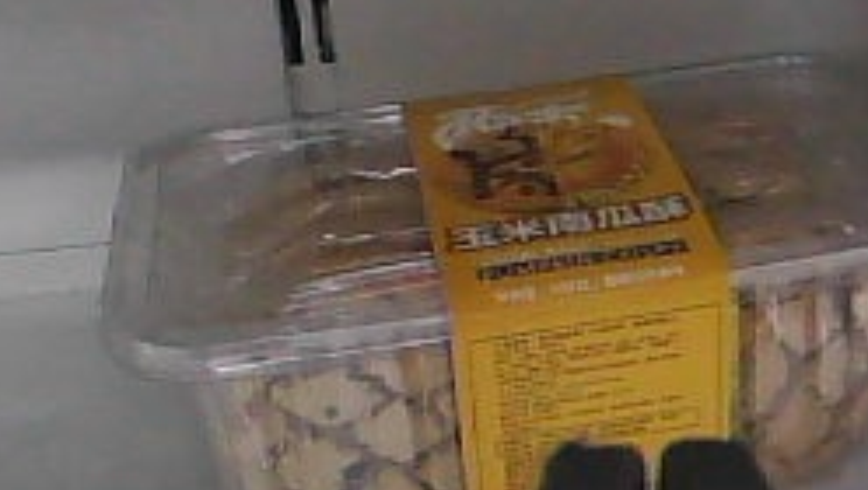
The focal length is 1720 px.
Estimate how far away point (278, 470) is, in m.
0.464
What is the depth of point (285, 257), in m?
0.471
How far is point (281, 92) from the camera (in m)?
0.633
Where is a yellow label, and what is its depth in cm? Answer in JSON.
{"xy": [586, 271], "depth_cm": 44.0}
